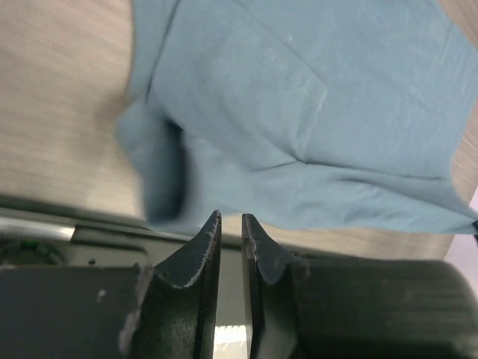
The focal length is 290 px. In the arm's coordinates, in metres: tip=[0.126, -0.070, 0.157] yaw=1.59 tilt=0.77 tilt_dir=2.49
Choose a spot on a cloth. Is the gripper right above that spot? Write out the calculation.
Cloth: at (304, 114)
Where the gripper would land: (151, 160)
Error right in the picture ≈ 0.184 m
Error up in the picture ≈ 0.034 m
Picture right, in the arm's axes = (cos(yaw), sin(yaw)) = (cos(1.59), sin(1.59)) = (-0.019, 1.000)
Picture up, in the arm's axes = (-sin(yaw), cos(yaw)) = (-1.000, -0.019)
Move = error right × picture right + error up × picture up = 0.184 × (-0.019, 1.000) + 0.034 × (-1.000, -0.019) = (-0.037, 0.183) m
New position = tip + move = (0.126, -0.070) + (-0.037, 0.183) = (0.089, 0.113) m
Length of the move = √((-0.037)² + 0.183²) = 0.187 m
Lined up (within 0.02 m)? 0.187 ≥ 0.02, so no
